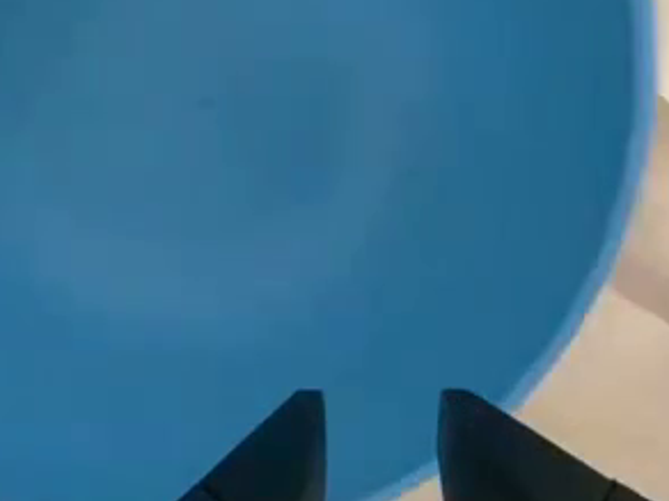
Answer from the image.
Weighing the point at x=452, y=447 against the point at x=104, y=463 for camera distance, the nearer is the point at x=452, y=447.
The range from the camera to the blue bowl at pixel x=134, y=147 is 17 centimeters.
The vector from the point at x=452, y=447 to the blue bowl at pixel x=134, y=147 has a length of 11 centimeters.
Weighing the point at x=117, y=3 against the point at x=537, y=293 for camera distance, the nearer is the point at x=537, y=293.
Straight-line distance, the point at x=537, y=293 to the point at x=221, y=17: 9 centimeters.
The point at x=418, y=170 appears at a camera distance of 17 centimeters.
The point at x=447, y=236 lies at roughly 16 centimeters from the camera.
